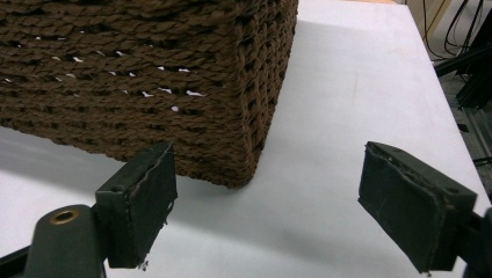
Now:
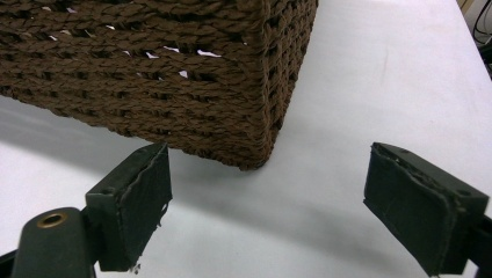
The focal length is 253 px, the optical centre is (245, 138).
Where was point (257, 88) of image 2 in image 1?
[237, 121]
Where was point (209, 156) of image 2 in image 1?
[199, 177]
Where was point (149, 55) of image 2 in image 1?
[145, 94]
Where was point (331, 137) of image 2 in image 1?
[308, 155]
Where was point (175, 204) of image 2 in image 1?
[170, 222]
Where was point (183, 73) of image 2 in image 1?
[175, 108]
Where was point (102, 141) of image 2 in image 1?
[101, 167]
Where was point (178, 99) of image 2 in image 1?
[170, 129]
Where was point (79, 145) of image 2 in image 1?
[79, 171]
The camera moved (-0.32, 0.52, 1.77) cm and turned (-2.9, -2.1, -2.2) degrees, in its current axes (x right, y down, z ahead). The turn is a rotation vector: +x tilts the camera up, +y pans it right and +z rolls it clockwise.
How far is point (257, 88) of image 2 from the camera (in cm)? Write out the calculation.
In image 1: (237, 121)
Lens distortion: small
Without the rotation = (237, 121) rotated by (2.9, 2.1, 2.2) degrees = (247, 108)
Parallax in y = 108 - 88 = 20 px
Pixels from centre = 108 - 138 = -30 px
Depth = (focal length * move down - pixels from centre * move ahead) / parallax = (253 * 0.52 - (-30) * 1.77) / 20 = (131.56 - (-53.1)) / 20 = 184.66 / 20 = 9.2 cm
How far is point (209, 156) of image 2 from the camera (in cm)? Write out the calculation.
In image 1: (199, 177)
Lens distortion: small
Without the rotation = (199, 177) rotated by (2.9, 2.1, 2.2) degrees = (208, 162)
Parallax in y = 162 - 156 = 6 px, too small to triangulate
Depth by eye: about 13.7 cm
